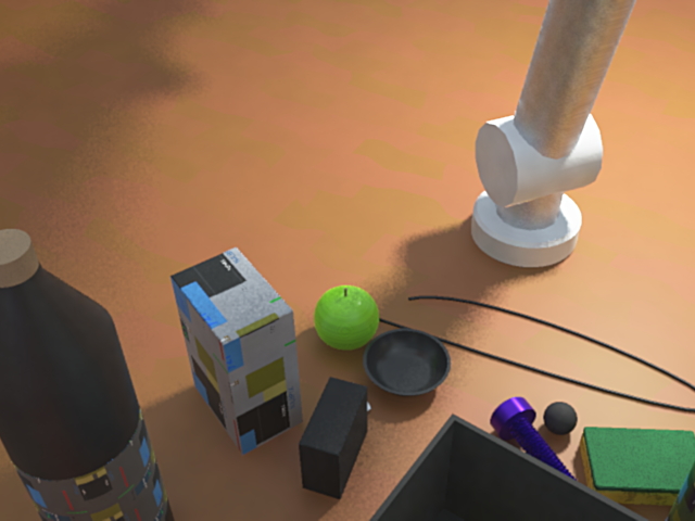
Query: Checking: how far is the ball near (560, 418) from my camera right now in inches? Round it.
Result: 27
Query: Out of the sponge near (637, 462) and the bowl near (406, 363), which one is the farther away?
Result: bowl
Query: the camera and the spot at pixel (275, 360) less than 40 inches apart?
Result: Yes.
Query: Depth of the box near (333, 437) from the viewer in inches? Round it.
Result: 25
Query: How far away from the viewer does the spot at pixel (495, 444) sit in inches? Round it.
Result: 22
